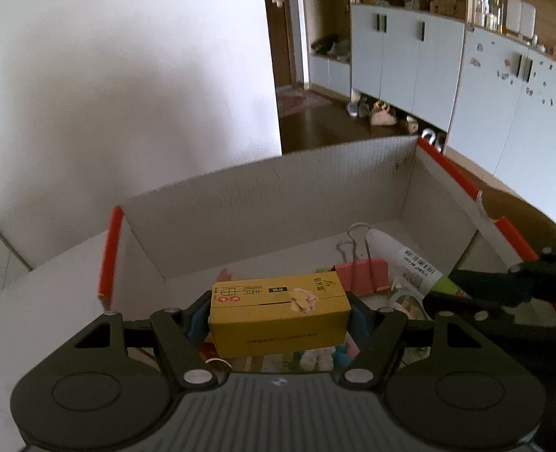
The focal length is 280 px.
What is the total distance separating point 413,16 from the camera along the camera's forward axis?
1.190m

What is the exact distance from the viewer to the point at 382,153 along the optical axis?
0.723ft

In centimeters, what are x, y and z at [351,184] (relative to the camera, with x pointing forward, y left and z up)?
(23.5, -6.5, 3.7)

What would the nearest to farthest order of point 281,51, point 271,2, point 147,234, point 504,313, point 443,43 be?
point 504,313 < point 147,234 < point 443,43 < point 271,2 < point 281,51

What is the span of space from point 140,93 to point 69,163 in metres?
0.344

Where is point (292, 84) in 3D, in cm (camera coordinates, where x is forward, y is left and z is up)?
(259.4, -14.6, 147.3)

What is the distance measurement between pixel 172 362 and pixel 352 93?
2.416 metres

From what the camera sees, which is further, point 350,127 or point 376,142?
point 350,127

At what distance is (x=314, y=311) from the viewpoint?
0.113 metres

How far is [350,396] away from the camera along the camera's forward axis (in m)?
0.047

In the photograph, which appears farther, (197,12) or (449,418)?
(197,12)

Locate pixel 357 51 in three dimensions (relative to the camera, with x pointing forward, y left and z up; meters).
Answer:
(1.764, -0.618, 1.365)

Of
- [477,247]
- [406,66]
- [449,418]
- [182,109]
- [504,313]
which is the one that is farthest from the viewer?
[406,66]

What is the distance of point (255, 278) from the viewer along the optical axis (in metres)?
0.252

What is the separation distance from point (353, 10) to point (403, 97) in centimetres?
78.7

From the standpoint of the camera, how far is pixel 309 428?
1.55 inches

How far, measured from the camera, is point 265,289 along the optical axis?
0.124 m

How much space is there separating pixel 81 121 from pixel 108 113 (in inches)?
3.87

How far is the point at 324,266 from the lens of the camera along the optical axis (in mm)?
254

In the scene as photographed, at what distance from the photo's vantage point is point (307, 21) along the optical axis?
202.3 centimetres

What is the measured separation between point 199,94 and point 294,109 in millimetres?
1506

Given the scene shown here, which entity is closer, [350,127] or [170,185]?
[170,185]

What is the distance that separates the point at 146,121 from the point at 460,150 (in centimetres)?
176.2
